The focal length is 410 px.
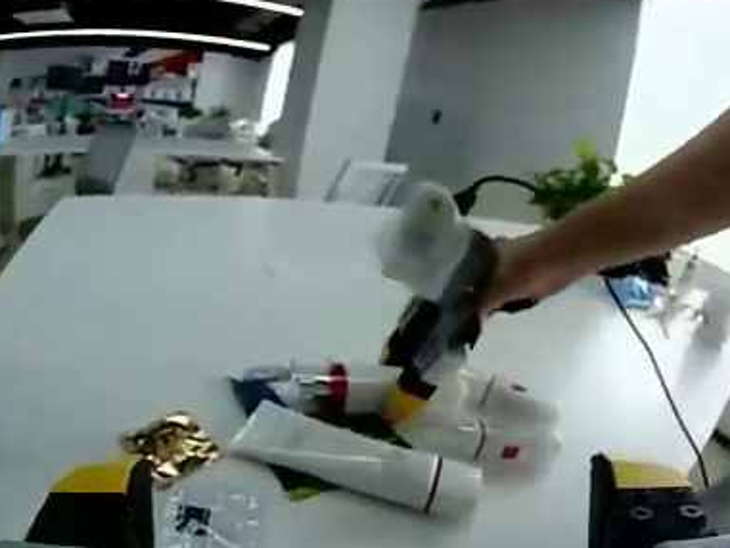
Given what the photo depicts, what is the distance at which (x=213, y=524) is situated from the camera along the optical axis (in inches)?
8.37

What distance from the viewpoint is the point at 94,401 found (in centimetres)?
28.1

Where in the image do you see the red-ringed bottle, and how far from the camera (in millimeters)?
(349, 388), 339 millimeters

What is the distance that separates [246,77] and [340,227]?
5438mm

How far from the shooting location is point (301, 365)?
39.9 cm

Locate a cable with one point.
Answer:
(656, 368)

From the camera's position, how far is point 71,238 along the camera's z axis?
600 mm

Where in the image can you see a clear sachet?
(209,524)

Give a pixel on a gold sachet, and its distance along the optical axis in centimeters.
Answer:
(169, 443), 26.7 centimeters

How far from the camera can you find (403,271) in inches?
11.42

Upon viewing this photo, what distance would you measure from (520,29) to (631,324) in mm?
2864

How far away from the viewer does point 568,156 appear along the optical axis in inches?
96.84

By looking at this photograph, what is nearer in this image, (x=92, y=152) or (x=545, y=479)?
(x=545, y=479)

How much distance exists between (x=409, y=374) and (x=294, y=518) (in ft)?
0.487

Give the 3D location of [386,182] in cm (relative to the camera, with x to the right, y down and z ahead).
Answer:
(8.5, -36.5, 159.7)

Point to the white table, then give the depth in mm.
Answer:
(129,297), 459 mm

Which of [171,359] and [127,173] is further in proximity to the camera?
[127,173]

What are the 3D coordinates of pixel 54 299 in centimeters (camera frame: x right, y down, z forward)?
(-39.8, 2.9, 40.6)

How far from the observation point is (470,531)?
0.798ft

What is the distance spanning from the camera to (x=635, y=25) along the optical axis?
186.5cm

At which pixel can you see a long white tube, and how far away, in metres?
(349,460), 0.271 metres

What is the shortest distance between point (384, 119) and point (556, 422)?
9.784ft

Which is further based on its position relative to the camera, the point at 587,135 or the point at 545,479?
the point at 587,135
